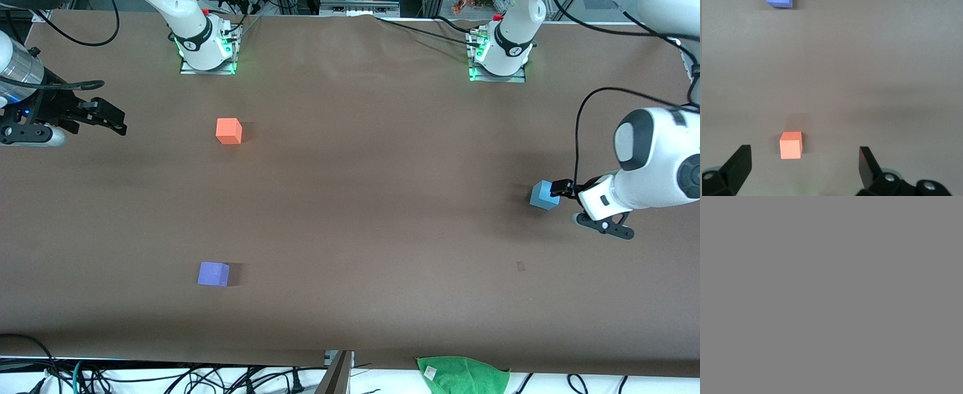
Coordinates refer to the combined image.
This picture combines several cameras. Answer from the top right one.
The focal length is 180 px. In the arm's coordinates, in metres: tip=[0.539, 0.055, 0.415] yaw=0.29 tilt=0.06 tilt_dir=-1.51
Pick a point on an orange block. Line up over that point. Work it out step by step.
Orange block: pixel (791, 144)
Going straight down, the gripper lands at: (816, 78)
Error right in the image ≈ -0.077 m
Error up in the image ≈ -0.197 m
Image right, in the arm's axes = (cos(yaw), sin(yaw)) = (cos(0.29), sin(0.29)) = (0.958, 0.286)
Image up, in the arm's axes = (-sin(yaw), cos(yaw)) = (-0.286, 0.958)
Move = error right × image right + error up × image up = -0.077 × (0.958, 0.286) + (-0.197) × (-0.286, 0.958) = (-0.017, -0.211) m
Goal = tip + move = (0.539, 0.055) + (-0.017, -0.211) = (0.522, -0.156) m
Length of the move = √((-0.017)² + (-0.211)²) = 0.212 m
Lined up already (within 0.02 m)? 0.212 ≥ 0.02, so no
